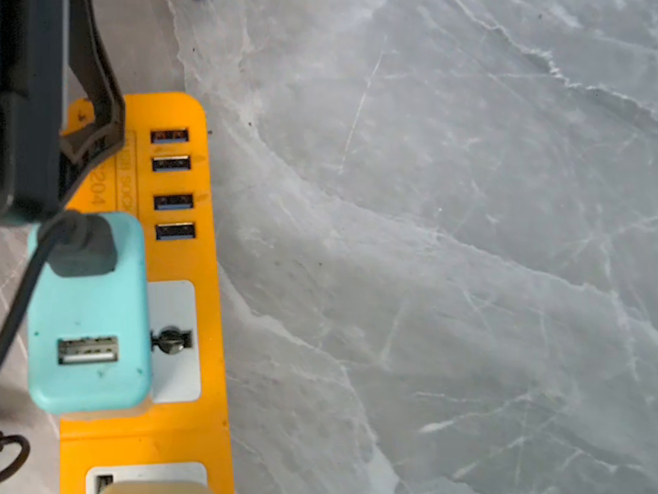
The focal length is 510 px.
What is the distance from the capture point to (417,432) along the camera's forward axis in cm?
19.0

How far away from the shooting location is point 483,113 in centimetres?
23.9

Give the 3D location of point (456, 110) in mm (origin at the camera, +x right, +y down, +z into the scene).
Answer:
(45, -49, 236)

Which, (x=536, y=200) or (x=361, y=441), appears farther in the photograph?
(x=536, y=200)

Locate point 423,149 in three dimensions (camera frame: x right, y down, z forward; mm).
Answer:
(32, -34, 226)

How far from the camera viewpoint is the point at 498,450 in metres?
0.197

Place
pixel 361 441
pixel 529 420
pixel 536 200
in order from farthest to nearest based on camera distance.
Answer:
pixel 536 200
pixel 529 420
pixel 361 441

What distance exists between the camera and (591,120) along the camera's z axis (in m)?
0.251

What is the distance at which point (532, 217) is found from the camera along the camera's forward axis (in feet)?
0.754

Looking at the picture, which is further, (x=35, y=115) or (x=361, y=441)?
(x=361, y=441)

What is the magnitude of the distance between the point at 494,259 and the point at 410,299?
0.117ft

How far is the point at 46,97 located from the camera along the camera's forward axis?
78mm

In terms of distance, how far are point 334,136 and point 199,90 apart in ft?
0.185

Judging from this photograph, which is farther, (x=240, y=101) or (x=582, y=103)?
(x=582, y=103)

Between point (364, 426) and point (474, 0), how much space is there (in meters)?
0.174

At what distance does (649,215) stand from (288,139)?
137 millimetres

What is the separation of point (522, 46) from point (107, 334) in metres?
0.217

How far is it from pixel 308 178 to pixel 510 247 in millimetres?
78

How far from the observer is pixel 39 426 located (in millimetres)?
150

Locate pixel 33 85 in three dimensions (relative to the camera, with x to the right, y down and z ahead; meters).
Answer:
(-0.047, -0.025, 0.075)

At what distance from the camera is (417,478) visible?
0.185 meters

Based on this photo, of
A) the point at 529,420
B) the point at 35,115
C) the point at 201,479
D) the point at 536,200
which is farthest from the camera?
the point at 536,200

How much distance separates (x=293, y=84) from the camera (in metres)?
0.219
